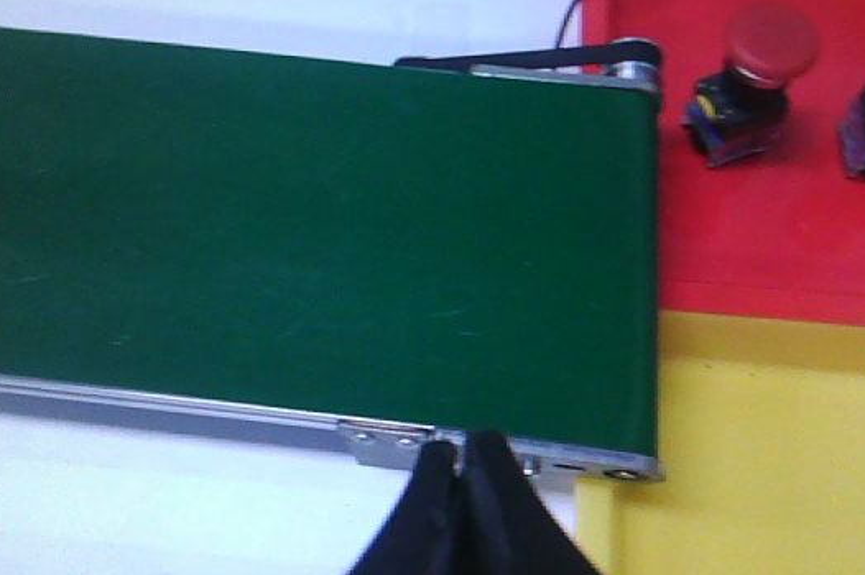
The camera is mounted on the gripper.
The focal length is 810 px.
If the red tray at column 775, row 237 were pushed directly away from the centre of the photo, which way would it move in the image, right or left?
right
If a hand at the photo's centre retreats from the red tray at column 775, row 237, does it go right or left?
left
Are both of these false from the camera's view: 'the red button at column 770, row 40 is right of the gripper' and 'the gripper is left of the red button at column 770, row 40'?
no
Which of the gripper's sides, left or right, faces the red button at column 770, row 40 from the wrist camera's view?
right
